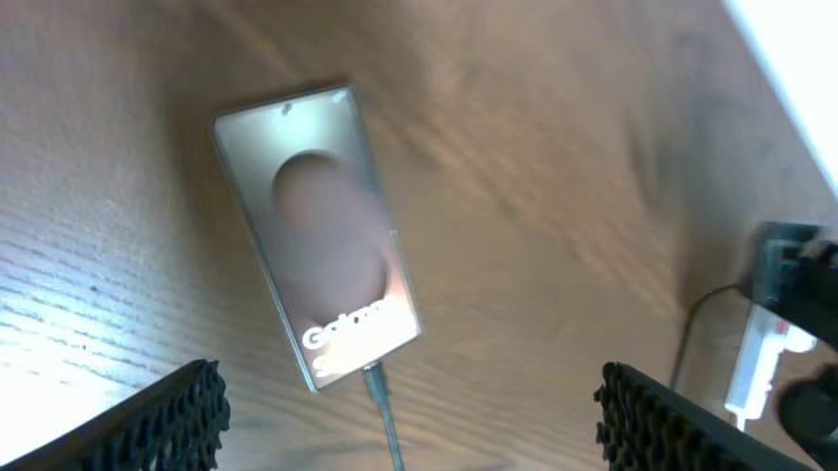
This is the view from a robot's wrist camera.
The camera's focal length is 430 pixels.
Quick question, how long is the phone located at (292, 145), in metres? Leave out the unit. 0.159
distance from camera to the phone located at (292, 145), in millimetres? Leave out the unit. 225
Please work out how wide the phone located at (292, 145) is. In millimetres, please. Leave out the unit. 76
